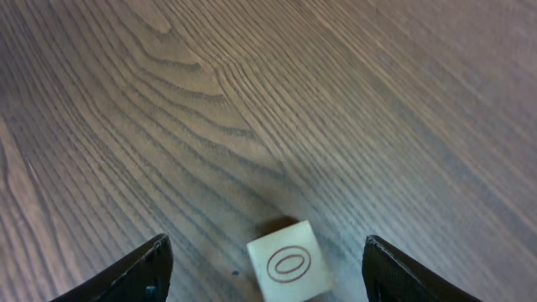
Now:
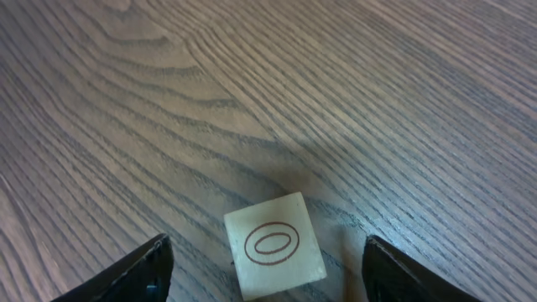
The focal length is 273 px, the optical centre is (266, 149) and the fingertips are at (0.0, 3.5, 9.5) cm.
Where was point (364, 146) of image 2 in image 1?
[355, 190]
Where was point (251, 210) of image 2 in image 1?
[270, 238]
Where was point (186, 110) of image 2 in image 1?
[209, 133]
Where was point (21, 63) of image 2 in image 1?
[61, 62]
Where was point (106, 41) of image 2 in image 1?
[144, 57]
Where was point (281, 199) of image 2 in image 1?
[294, 227]
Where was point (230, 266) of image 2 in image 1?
[231, 275]
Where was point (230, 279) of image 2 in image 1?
[229, 287]
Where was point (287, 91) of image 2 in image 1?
[298, 132]
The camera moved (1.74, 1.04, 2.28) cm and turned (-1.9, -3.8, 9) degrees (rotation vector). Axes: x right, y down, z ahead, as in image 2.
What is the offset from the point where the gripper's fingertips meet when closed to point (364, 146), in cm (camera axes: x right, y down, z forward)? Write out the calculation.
Match in image 1: (355, 190)
Lens distortion: small
With the camera's turn undone = (355, 190) rotated by (1.9, 3.8, -9) degrees = (380, 166)
Parallax in y = 166 - 146 = 20 px
Pixels from centre = 166 - 149 = 17 px
Depth = (focal length * move down - pixels from centre * move ahead) / parallax = (273 * 1.04 - 17 * 2.28) / 20 = (283.92 - 38.76) / 20 = 245.16 / 20 = 12.3 cm
Right of the camera = (x - centre x) * depth / focal length = (364 - 266) * 12.3 / 273 = 4.4 cm
Down from the camera = (y - centre y) * depth / focal length = (146 - 149) * 12.3 / 273 = -0.1 cm
From the fingertips = (right, down, depth) - fingertips = (4.4, -0.1, 12.3) - (0.0, 3.5, 9.5) = (4.4, -3.6, 2.8) cm
Between the fingers? no
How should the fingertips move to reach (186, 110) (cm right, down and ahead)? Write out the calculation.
Match in image 1: (209, 133)
Lens distortion: small
With the camera's turn undone = (209, 133) rotated by (1.9, 3.8, -9) degrees = (225, 132)
Parallax in x = 225 - 186 = 39 px
Pixels from centre = 225 - 266 = -41 px
Depth = (focal length * move right - pixels from centre * move ahead) / parallax = (273 * 1.74 - (-41) * 2.28) / 39 = (475.02 - (-93.48)) / 39 = 568.5 / 39 = 14.6 cm
Right of the camera = (x - centre x) * depth / focal length = (186 - 266) * 14.6 / 273 = -4.3 cm
Down from the camera = (y - centre y) * depth / focal length = (110 - 149) * 14.6 / 273 = -2.1 cm
From the fingertips = (right, down, depth) - fingertips = (-4.3, -2.1, 14.6) - (0.0, 3.5, 9.5) = (-4.3, -5.6, 5.1) cm
Between the fingers? no
